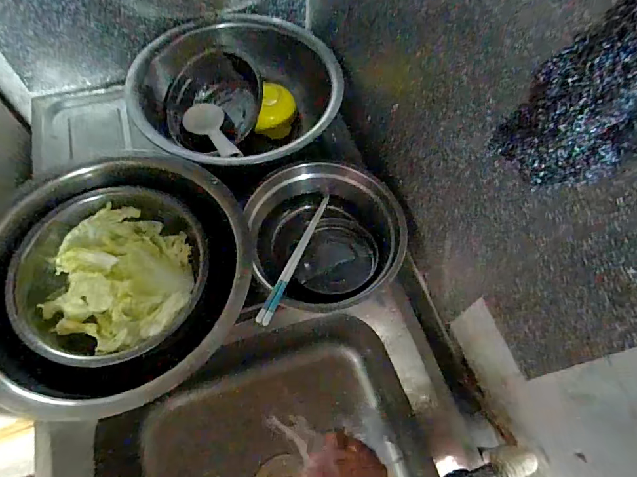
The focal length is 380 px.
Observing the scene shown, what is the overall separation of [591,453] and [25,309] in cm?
61.1

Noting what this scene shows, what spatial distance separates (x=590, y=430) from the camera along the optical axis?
315 mm

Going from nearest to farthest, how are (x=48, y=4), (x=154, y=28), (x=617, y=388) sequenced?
(x=617, y=388) < (x=48, y=4) < (x=154, y=28)

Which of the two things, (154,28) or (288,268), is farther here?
(154,28)

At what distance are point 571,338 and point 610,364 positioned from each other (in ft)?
0.110

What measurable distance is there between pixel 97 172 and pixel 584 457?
622 mm

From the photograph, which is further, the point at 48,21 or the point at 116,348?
the point at 48,21

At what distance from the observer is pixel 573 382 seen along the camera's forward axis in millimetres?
320

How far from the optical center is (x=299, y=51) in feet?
2.183

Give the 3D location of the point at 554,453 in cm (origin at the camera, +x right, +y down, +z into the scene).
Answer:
(22.9, 20.9, 37.2)

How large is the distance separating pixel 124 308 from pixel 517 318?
45.4cm

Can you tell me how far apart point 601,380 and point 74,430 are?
0.545 meters

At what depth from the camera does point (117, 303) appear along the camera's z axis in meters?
0.487

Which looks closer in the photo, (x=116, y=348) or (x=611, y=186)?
(x=611, y=186)

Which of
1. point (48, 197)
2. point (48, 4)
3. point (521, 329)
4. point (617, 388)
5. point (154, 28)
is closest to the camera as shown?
point (617, 388)

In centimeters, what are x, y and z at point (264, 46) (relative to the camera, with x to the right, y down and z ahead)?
(-9.2, -32.7, 65.1)

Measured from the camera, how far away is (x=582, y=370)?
306mm

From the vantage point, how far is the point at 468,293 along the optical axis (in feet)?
1.476

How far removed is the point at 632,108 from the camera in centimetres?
22.3

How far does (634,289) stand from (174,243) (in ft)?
1.670

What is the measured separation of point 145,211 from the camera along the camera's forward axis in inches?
21.58

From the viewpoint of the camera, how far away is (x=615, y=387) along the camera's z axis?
27.8 centimetres

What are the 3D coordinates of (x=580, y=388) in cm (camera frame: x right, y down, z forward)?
(21.4, 12.3, 31.3)
